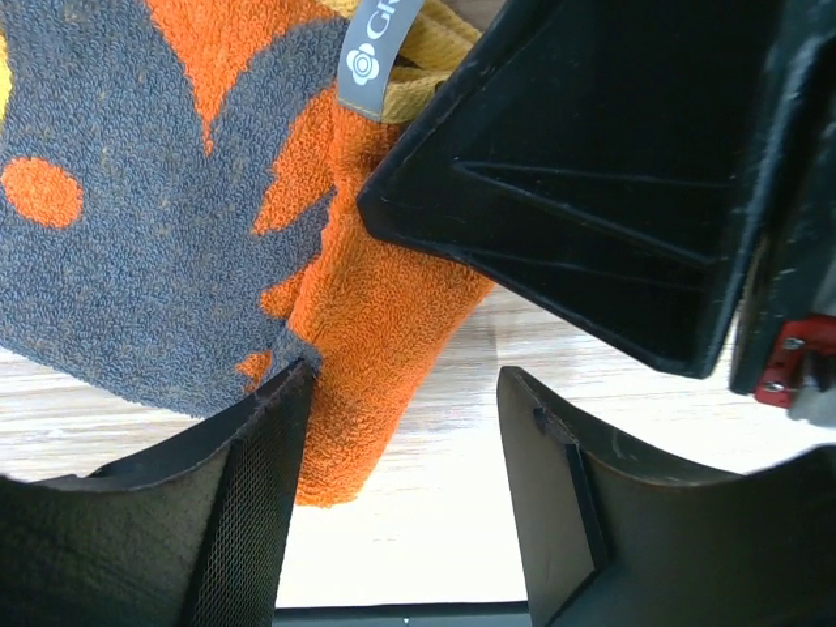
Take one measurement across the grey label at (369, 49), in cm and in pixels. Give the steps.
Physical size ≈ 1.2 cm
Edge pixels: (343, 40), (395, 59)
Apparent size = √((395 - 343)² + (59 - 40)²) = 55 px
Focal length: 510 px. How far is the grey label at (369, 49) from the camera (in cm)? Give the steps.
Depth = focal length · physical size / apparent size = 510 · 1.2 / 55 = 11.1 cm
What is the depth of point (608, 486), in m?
0.071
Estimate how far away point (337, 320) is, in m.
0.132
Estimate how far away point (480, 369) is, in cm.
16.1
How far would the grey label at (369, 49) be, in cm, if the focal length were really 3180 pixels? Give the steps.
Depth = focal length · physical size / apparent size = 3180 · 1.2 / 55 = 69.4 cm
